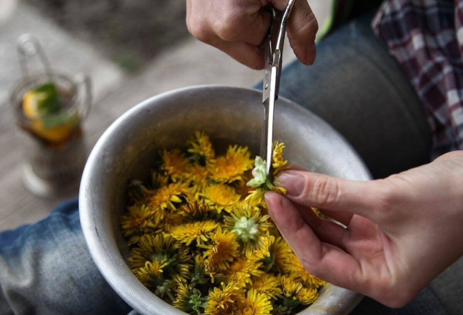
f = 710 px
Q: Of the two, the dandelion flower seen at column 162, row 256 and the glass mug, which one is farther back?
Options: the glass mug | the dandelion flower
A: the glass mug
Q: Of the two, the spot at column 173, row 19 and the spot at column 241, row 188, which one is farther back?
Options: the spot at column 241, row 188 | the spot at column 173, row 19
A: the spot at column 173, row 19
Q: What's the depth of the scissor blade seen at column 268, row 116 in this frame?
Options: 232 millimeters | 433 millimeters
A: 433 millimeters
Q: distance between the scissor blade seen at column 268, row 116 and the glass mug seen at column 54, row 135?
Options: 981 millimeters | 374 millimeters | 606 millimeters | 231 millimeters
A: 374 millimeters
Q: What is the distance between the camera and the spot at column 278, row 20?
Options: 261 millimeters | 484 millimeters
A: 484 millimeters
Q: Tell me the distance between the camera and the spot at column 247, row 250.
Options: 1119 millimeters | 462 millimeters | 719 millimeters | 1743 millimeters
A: 462 millimeters
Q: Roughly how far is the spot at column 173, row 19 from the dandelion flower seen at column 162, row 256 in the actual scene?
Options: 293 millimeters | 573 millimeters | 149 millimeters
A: 573 millimeters
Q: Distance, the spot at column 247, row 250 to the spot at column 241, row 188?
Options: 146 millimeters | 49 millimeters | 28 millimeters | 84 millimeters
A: 49 millimeters
